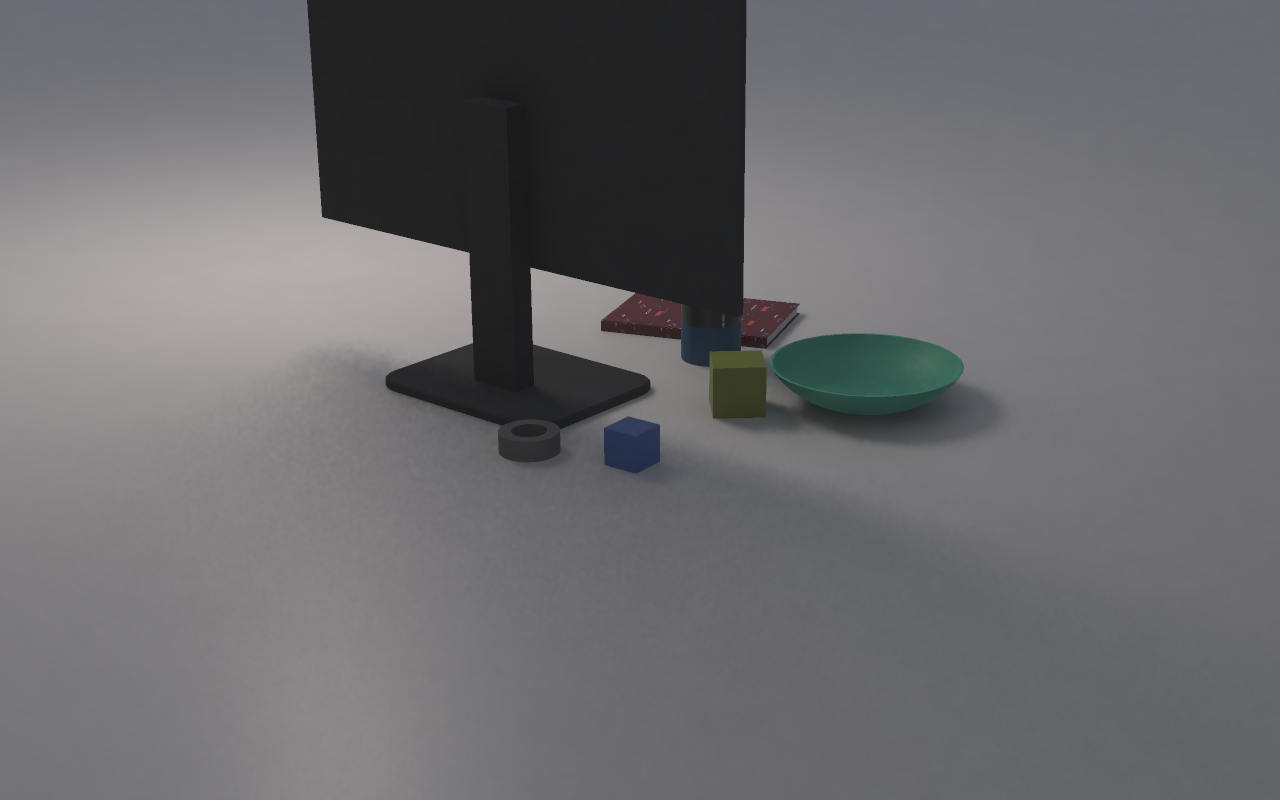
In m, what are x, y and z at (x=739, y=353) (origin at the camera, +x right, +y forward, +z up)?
(0.093, 1.746, 0.043)

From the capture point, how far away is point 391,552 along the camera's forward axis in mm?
1457

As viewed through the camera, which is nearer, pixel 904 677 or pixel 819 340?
pixel 904 677

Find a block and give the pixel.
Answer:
[632, 444]

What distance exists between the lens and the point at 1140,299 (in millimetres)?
2057

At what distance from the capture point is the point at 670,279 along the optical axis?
1.636 meters

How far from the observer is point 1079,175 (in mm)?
2600

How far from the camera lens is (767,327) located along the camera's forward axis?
6.360 feet

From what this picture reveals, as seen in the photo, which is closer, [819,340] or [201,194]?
[819,340]

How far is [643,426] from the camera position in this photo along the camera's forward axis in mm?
1612

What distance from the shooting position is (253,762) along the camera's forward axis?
1.168m

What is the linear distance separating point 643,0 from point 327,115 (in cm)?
44.2

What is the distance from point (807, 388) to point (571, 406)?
218 mm

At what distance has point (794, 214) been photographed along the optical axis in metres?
2.414

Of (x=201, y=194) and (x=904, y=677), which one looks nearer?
(x=904, y=677)

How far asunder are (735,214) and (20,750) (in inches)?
28.18

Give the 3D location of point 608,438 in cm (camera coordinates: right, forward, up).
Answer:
(-2.7, 161.0, -3.3)

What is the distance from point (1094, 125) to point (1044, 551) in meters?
1.604
